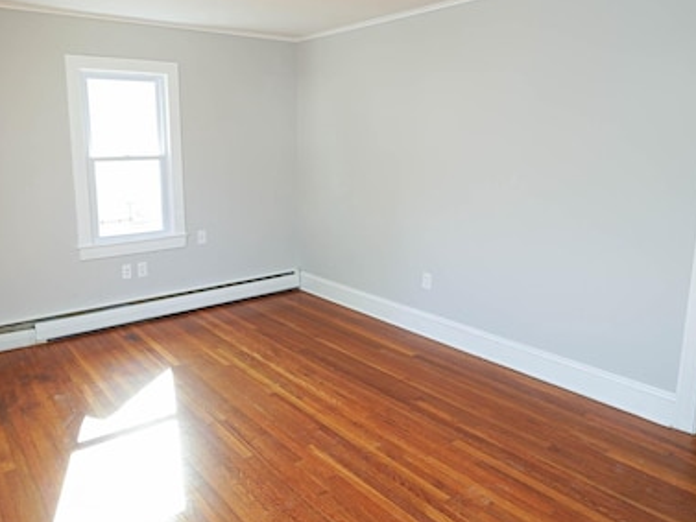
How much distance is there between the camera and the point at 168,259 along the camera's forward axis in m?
4.47

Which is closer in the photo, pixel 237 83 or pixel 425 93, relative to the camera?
pixel 425 93

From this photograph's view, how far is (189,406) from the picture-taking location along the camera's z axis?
302cm

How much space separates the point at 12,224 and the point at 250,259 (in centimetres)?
210

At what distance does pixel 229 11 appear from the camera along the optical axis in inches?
146

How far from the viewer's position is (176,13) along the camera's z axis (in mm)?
3704

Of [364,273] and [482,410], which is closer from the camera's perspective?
[482,410]

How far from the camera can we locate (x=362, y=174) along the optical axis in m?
4.48

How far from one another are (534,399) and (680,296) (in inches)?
37.9

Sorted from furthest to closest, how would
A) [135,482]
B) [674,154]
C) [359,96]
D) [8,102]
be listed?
[359,96]
[8,102]
[674,154]
[135,482]

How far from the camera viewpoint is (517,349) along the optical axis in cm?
366

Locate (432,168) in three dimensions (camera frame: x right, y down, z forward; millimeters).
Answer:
(609, -694, 3942)

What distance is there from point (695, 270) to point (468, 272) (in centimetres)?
135

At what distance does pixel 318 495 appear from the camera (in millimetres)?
2359

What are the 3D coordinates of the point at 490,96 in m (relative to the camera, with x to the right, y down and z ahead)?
(0.91, -1.09, 3.49)

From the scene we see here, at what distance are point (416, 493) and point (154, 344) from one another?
2320 millimetres

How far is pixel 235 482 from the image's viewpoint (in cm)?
240

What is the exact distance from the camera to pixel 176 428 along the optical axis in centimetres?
279

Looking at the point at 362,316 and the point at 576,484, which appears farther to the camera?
the point at 362,316

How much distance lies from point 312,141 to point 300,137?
0.21m

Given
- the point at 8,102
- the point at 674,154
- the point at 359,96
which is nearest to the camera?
the point at 674,154

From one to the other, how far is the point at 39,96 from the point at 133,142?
80cm

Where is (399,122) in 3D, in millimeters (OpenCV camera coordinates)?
(384, -1090, 4099)
